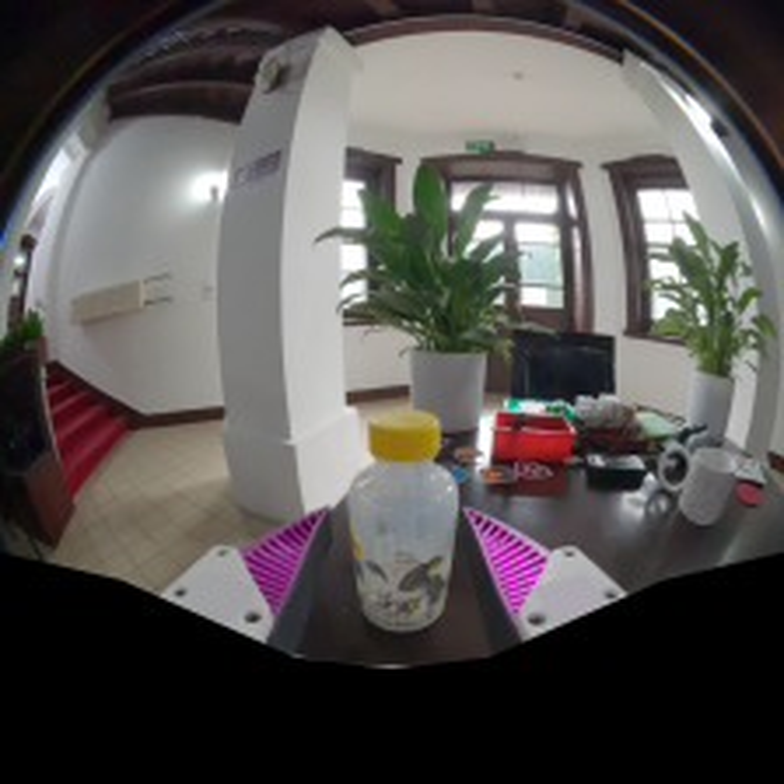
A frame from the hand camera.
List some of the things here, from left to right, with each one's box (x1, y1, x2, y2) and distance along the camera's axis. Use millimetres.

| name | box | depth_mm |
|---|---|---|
| green potted plant | [315, 164, 550, 434] | 544 |
| glass bottle | [346, 410, 458, 634] | 158 |
| red plastic basket | [490, 413, 578, 462] | 441 |
| black monitor | [511, 329, 616, 399] | 1067 |
| black box | [584, 455, 648, 490] | 362 |

